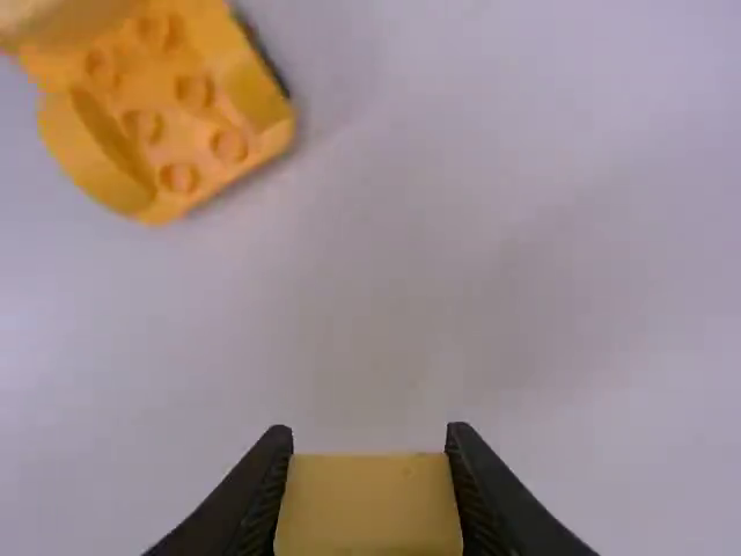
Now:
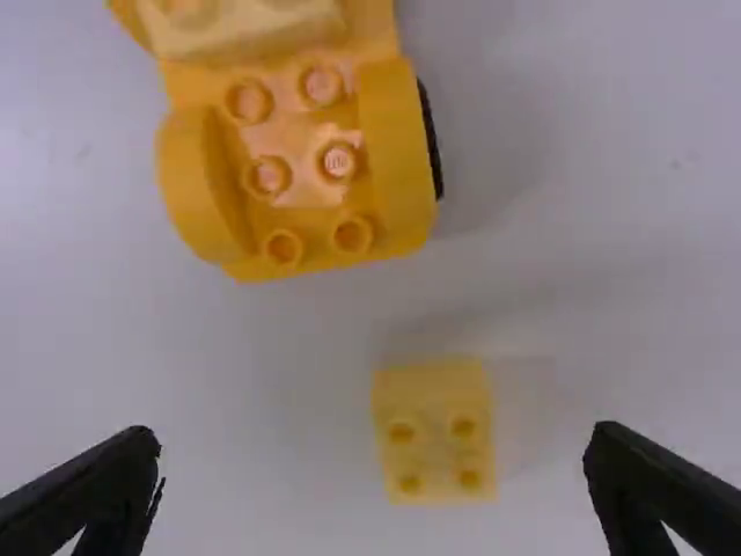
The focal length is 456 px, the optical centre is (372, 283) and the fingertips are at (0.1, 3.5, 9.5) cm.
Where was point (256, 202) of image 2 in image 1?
[143, 146]
